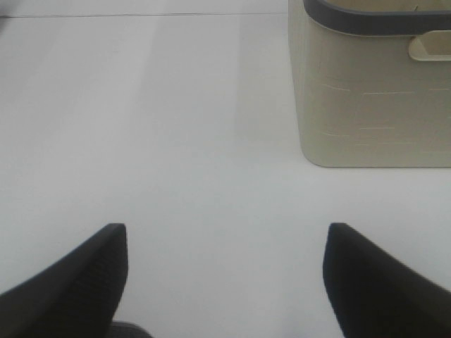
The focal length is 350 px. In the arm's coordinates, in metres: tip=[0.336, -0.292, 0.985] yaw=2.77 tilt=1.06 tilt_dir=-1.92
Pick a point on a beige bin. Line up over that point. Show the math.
Beige bin: at (373, 92)
Spot straight below the gripper: below the image
Offset right in the image ≈ 0.142 m
Offset up in the image ≈ 0.209 m
Image right, in the arm's axes = (cos(yaw), sin(yaw)) = (cos(2.77), sin(2.77)) = (-0.932, 0.363)
Image up, in the arm's axes = (-sin(yaw), cos(yaw)) = (-0.363, -0.932)
Move = offset right × image right + offset up × image up = 0.142 × (-0.932, 0.363) + 0.209 × (-0.363, -0.932) = (-0.208, -0.143) m
Goal = tip + move = (0.336, -0.292) + (-0.208, -0.143) = (0.128, -0.435) m
Length of the move = √((-0.208)² + (-0.143)²) = 0.252 m
Lined up before the move (within 0.02 m)? 0.252 ≥ 0.02, so no
